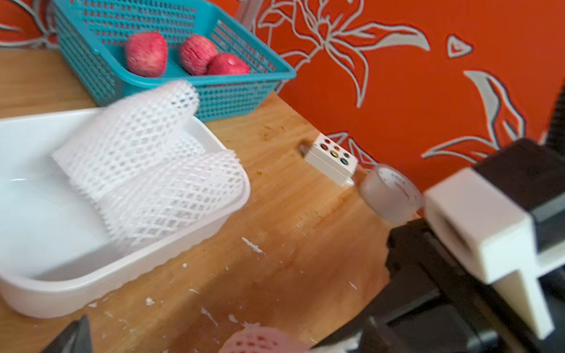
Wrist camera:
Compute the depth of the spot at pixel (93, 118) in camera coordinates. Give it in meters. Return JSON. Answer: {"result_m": 0.298}
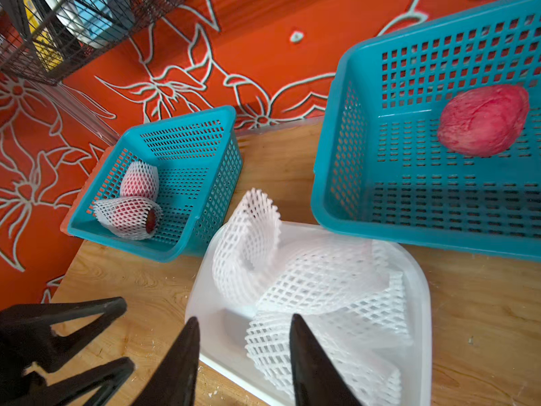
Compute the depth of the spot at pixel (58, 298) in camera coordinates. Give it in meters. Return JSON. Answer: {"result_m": 0.505}
